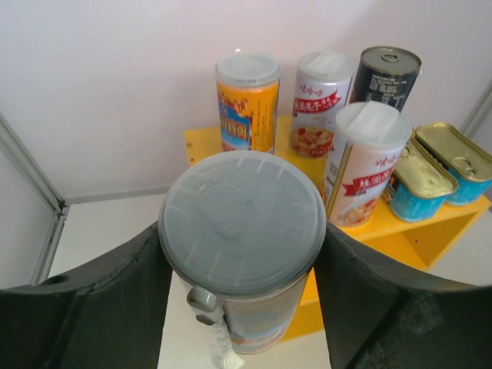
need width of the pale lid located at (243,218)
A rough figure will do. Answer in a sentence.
Width-wise, the pale lid located at (243,218) comes in at 63 mm.
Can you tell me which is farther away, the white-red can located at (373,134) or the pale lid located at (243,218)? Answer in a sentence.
Of the white-red can located at (373,134) and the pale lid located at (243,218), the camera is farther from the white-red can.
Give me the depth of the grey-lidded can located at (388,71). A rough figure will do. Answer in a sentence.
The grey-lidded can located at (388,71) appears at a camera distance of 367 mm.
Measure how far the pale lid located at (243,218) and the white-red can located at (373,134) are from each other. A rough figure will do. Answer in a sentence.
From the pale lid located at (243,218) to the white-red can located at (373,134) it is 190 mm.
